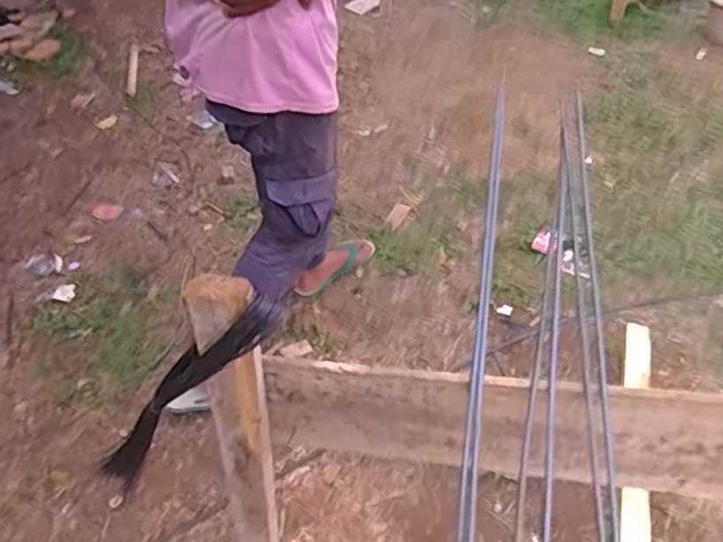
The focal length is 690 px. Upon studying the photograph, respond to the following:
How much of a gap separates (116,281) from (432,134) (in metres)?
1.189

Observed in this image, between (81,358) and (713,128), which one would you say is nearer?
(81,358)

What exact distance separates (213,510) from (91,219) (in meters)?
1.129

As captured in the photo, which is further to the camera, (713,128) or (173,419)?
(713,128)

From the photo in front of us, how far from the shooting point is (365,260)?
2.022 meters

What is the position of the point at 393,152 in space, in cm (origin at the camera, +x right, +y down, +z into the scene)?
(11.1, -41.1, 241.4)

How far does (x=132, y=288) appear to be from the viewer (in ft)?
6.489

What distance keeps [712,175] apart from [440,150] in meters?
0.881

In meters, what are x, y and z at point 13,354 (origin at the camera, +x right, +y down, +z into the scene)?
(-0.938, 0.225, 1.841)

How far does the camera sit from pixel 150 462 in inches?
61.75

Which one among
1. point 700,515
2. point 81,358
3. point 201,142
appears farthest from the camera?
point 201,142

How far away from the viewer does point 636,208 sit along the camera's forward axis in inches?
86.58

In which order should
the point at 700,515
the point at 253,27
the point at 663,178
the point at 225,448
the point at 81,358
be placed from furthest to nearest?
the point at 663,178 → the point at 81,358 → the point at 700,515 → the point at 253,27 → the point at 225,448

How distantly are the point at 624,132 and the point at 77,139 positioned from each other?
199.1cm

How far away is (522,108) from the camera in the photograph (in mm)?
2529

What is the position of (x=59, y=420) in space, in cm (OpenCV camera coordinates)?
(-74.4, 36.7, 168.4)

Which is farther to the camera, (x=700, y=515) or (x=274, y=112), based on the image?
(x=700, y=515)

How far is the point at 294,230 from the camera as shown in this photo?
1.402m

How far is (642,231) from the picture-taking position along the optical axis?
2.129 meters

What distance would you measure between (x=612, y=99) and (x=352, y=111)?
0.960m

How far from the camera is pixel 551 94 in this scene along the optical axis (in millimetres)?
2582

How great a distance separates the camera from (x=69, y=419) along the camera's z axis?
1691 millimetres

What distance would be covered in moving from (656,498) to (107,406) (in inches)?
50.12
